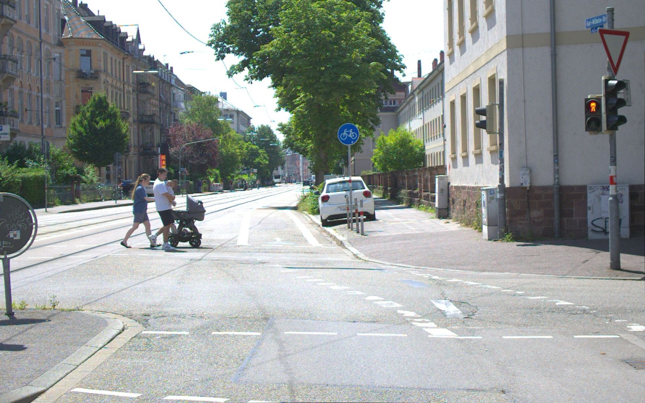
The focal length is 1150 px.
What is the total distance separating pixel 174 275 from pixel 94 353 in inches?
315

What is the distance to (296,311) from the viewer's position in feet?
42.8

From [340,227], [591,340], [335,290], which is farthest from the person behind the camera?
[340,227]

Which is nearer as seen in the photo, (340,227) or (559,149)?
(559,149)

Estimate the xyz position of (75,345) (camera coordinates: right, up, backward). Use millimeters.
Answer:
(-2192, -1310, -10287)

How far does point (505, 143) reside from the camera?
25.9m

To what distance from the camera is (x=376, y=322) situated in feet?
40.4

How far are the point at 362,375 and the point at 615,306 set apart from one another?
539 cm

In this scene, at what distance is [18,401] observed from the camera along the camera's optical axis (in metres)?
7.47

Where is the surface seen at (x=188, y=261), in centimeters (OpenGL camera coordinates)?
(-241, -116, -2098)

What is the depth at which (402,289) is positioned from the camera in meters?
15.6

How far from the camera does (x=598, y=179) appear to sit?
22.7m

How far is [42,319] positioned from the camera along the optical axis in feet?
38.6

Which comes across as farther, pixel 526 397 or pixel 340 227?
pixel 340 227

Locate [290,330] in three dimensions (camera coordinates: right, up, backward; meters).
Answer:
(-0.30, -1.33, -11.58)

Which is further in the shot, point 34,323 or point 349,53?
point 349,53

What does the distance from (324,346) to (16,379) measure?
300 cm

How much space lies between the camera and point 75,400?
798 cm

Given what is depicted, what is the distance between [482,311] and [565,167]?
10.2 meters

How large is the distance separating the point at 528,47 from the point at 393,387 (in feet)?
50.8

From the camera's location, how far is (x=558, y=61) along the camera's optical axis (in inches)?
902

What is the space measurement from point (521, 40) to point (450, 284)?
8.33 m

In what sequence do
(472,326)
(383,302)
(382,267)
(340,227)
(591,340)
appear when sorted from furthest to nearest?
(340,227) → (382,267) → (383,302) → (472,326) → (591,340)
